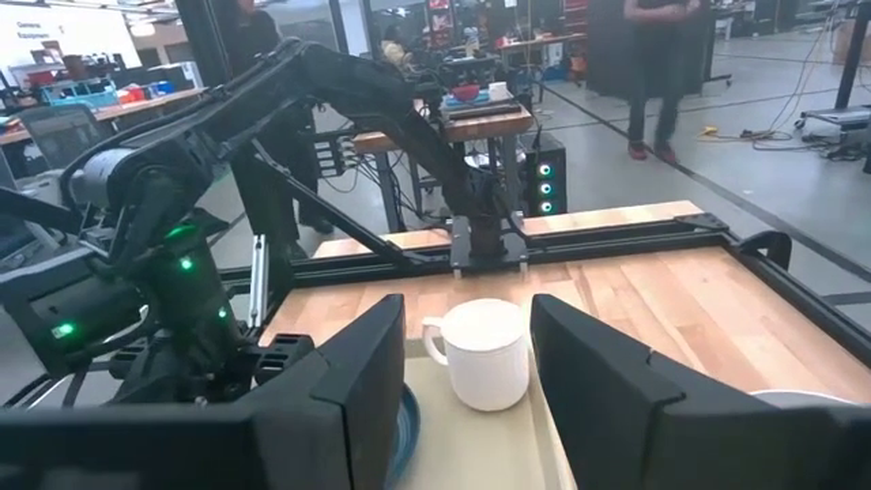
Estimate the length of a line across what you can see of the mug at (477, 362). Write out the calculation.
Physical size ~ 11.7 cm
Endpoints: (470, 301), (484, 412)
Size in the image = sqrt((484 - 470)**2 + (412 - 301)**2) = 112 px
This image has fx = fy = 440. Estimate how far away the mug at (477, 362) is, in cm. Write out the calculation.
Depth = focal length * physical size / size in the image = 440 * 11.7 / 112 = 46.0 cm
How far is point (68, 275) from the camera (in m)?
0.300
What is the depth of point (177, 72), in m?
4.503
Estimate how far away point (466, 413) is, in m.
0.470
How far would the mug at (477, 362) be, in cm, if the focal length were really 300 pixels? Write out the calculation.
Depth = focal length * physical size / size in the image = 300 * 11.7 / 112 = 31.3 cm
